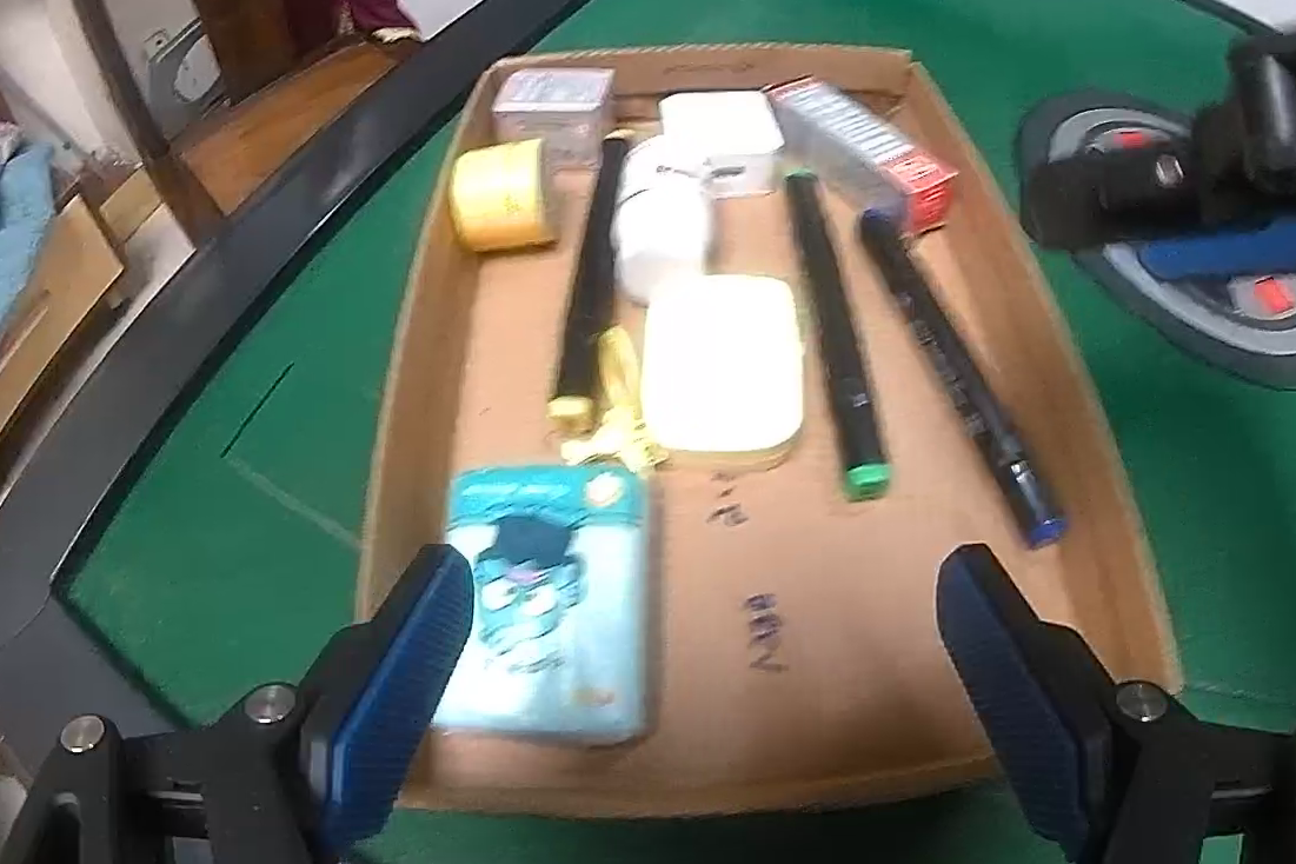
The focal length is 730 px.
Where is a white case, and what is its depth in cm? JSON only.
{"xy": [724, 376], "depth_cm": 21.8}
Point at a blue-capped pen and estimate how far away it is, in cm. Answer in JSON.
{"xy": [957, 366], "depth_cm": 23.8}
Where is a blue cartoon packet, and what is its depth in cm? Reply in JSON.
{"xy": [556, 602], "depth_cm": 17.4}
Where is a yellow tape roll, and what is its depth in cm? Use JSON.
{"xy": [504, 193], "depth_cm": 25.1}
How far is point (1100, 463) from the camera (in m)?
0.195
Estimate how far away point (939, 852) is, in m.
0.156
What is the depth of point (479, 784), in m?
0.162
